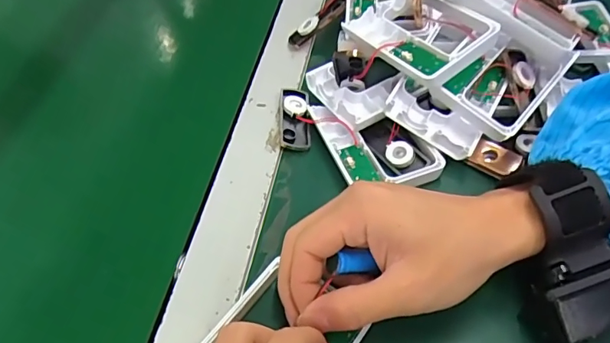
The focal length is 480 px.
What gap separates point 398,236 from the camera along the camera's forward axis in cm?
23.0

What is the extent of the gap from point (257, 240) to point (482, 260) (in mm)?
140

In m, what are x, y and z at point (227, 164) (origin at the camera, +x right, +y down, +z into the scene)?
(-0.056, -0.005, 0.348)

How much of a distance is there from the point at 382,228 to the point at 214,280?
117 millimetres

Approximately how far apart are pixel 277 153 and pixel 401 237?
14.7 cm

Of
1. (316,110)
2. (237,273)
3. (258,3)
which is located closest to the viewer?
(237,273)

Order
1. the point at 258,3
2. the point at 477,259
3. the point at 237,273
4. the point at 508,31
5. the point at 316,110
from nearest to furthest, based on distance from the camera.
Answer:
the point at 477,259 → the point at 237,273 → the point at 508,31 → the point at 316,110 → the point at 258,3

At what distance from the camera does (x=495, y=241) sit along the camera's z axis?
0.237 m

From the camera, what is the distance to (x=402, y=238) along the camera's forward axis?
0.754 feet

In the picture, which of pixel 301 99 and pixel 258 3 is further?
pixel 258 3

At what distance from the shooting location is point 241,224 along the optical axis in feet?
1.040

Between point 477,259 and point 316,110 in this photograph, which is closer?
point 477,259

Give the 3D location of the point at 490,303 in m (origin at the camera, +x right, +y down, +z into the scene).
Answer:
(0.104, 0.074, 0.270)

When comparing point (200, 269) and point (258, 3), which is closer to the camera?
point (200, 269)

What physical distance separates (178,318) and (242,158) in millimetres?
124

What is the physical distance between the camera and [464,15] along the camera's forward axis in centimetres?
33.9

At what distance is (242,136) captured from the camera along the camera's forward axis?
366mm

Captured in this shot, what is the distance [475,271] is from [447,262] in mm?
16

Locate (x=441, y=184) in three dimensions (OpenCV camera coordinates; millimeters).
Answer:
(94, 9, 332)

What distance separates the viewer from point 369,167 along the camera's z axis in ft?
1.082

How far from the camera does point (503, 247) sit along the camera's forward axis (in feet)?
0.779

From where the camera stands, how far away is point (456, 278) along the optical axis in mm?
230

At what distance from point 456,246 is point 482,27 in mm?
178
